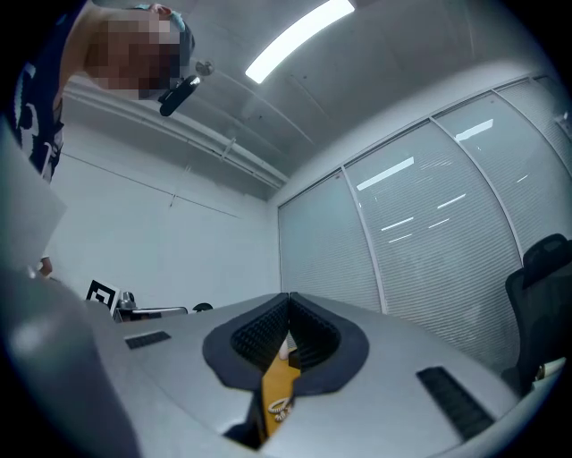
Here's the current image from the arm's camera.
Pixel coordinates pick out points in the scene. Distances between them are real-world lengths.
the point at <187, 240> to the point at <178, 284> dist:
0.47 meters
the point at <311, 284>/the point at <291, 187> farther from lens:
the point at <291, 187>
est. distance the point at <315, 292> to the point at <291, 187>:
1.45 meters
